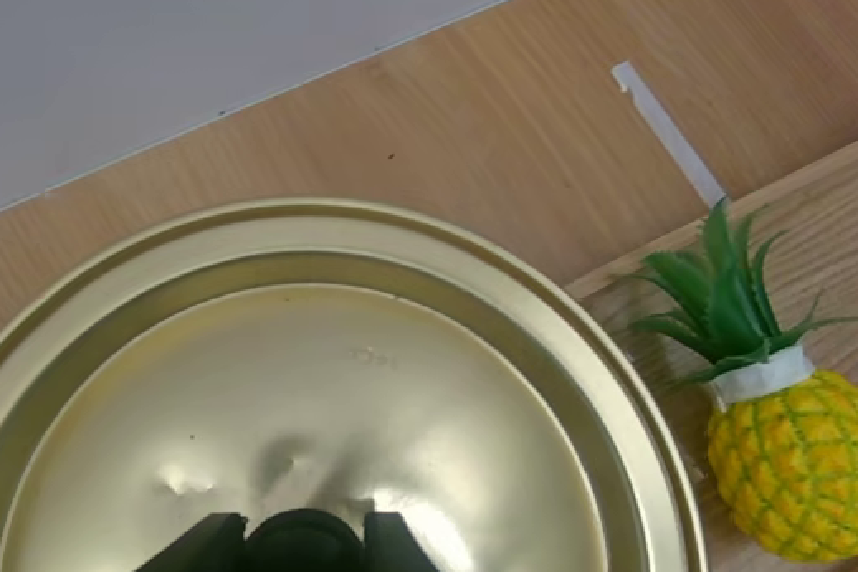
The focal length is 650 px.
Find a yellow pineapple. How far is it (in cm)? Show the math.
Position in the image: (797, 437)
Opposite edges: (702, 249), (856, 555)
Size in the image = √((856 - 702)² + (555 - 249)²) = 343 px
True size ≈ 11.4 cm
Distance = focal length · true size / size in the image = 650 · 11.4 / 343 = 21.6 cm
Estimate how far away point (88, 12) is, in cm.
25.6
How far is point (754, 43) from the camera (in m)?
0.33
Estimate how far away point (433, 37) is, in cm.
31.8
